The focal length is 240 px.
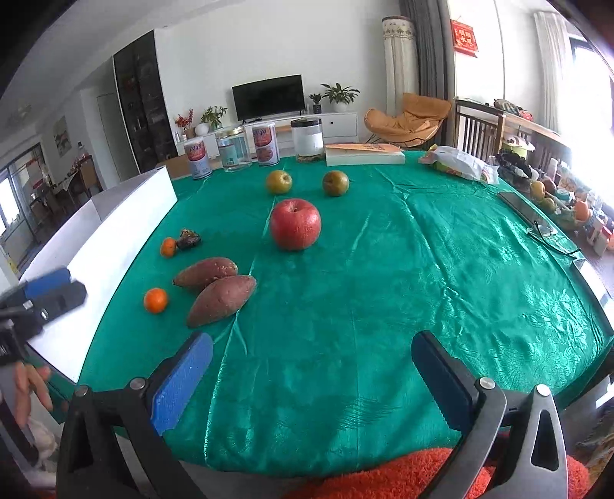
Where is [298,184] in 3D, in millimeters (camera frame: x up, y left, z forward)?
(169, 26, 481)

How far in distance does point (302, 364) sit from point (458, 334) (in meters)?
0.151

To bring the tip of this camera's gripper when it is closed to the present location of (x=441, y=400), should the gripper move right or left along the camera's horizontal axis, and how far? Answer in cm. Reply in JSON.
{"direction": "right", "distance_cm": 5.0}

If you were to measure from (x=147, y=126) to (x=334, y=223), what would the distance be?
3.600 meters

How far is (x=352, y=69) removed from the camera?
212.4cm

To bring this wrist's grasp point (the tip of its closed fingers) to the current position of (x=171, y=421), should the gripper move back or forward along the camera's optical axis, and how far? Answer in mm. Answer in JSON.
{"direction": "back", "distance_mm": 70}

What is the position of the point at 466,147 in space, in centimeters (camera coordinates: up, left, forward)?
(113.7, -152.7, 172.7)

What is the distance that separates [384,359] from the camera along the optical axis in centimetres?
18.6

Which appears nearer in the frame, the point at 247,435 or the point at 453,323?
the point at 247,435

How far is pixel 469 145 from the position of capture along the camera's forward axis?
166.9cm

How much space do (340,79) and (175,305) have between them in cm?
307.9

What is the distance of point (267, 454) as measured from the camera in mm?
133

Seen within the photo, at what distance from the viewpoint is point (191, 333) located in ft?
0.730

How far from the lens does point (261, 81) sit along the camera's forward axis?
2198 millimetres

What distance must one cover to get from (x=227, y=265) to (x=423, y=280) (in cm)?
22.2

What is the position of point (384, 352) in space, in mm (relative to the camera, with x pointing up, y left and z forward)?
(-78, -65, 191)

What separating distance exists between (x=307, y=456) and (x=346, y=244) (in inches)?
9.85

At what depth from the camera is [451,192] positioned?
410 mm

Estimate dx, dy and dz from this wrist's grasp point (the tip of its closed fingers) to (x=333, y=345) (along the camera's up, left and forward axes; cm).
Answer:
(-3.7, -1.9, 7.3)

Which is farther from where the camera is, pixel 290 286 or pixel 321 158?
pixel 321 158

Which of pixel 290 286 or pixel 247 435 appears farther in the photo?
pixel 290 286

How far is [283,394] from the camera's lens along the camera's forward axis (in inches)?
6.74

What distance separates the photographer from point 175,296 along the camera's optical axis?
26.8cm

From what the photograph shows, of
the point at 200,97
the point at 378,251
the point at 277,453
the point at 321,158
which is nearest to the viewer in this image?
the point at 277,453

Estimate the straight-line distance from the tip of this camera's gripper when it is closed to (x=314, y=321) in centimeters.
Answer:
9.8

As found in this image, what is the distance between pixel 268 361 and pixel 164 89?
11.721 feet

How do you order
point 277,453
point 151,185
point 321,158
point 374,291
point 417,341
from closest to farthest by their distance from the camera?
point 417,341
point 277,453
point 374,291
point 151,185
point 321,158
